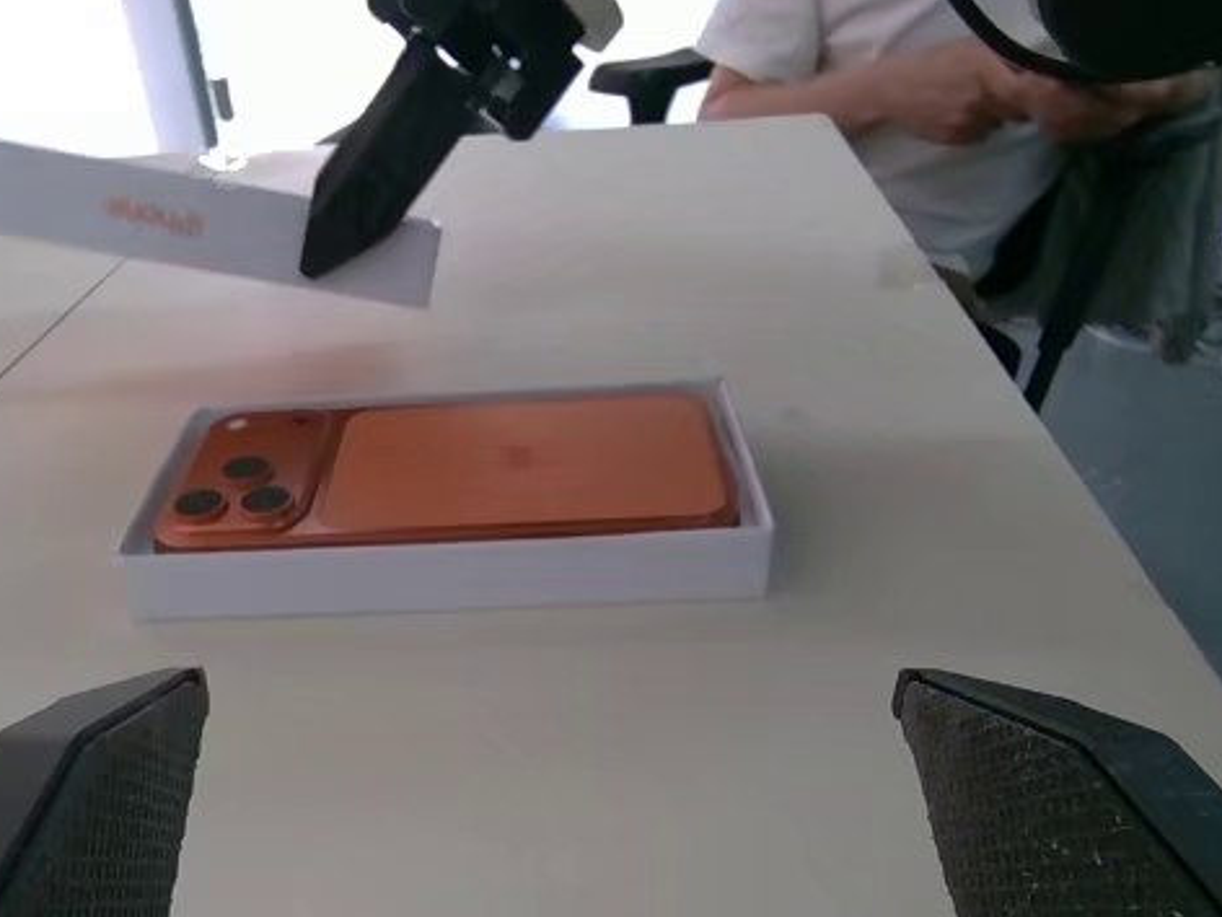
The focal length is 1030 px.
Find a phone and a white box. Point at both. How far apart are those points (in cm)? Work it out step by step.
Phone: at (588, 464), depth ≈ 29.0 cm
White box: at (721, 563), depth ≈ 26.7 cm
Difference across the image ≈ 4.3 cm
Depth difference = 29.0 − 26.7 = 2.3 cm
Total distance = √(difference across the image² + depth difference²) = √(4.3² + 2.3²) = 4.9 cm
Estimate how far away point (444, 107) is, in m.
0.31
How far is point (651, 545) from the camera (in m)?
0.27
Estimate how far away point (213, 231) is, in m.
0.34
